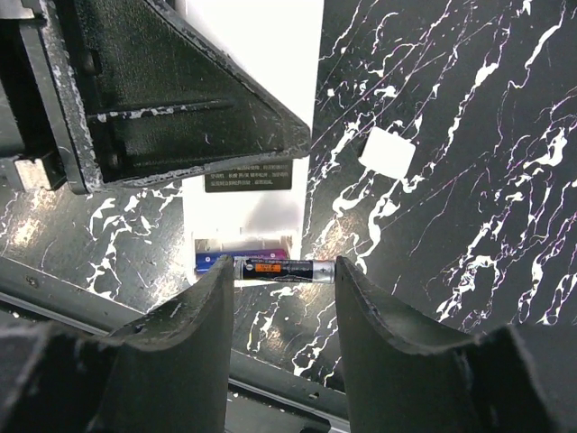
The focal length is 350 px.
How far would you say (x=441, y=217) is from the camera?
0.365 meters

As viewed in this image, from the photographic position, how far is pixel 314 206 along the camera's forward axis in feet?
1.085

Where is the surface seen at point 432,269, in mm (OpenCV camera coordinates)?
(151, 53, 379)

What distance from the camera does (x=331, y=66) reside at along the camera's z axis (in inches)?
11.88

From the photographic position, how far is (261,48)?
129 millimetres

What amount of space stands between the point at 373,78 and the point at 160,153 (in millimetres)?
244

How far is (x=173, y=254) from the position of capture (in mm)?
314

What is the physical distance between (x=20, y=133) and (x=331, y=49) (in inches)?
10.17

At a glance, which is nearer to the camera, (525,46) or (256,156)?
(256,156)

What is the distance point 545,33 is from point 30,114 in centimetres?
42.6

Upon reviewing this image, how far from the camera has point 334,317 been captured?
368mm

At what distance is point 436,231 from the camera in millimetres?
368

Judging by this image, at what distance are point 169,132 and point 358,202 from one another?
24.1cm

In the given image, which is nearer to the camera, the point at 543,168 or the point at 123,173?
the point at 123,173

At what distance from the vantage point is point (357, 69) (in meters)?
0.307

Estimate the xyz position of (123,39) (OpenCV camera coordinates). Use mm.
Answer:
(-53, -57, 109)

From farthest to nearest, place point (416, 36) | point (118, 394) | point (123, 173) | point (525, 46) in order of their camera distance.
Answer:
point (525, 46) > point (416, 36) > point (123, 173) > point (118, 394)
